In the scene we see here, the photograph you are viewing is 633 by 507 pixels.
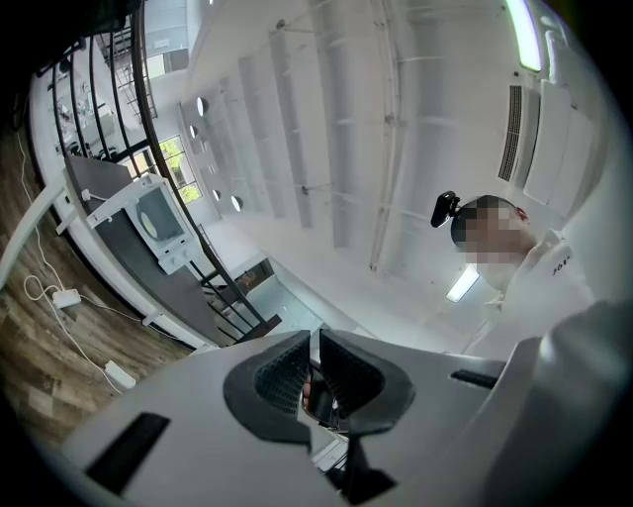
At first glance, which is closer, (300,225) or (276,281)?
(300,225)

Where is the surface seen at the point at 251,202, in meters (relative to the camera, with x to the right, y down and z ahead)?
(-2.815, -2.415, 6.118)

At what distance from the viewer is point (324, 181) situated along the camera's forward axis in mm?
3294

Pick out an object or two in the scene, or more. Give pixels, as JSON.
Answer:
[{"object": "microwave", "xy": [153, 223]}]

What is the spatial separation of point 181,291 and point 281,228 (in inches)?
186.04

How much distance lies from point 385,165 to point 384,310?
2603 millimetres

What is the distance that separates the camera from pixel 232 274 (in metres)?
4.45

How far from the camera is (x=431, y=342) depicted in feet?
6.84

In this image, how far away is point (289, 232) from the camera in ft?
16.57

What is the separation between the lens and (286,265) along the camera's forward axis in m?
4.03

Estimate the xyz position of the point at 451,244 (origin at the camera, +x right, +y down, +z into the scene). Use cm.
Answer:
(217.5, -20.9, 191.2)

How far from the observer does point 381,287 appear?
3112mm

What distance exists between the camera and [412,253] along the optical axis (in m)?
2.53

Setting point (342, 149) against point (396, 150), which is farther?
point (342, 149)

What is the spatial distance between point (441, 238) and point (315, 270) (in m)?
2.78

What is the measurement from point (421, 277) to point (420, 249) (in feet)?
2.09

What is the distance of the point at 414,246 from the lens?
2427mm

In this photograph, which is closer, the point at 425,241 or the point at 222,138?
the point at 425,241
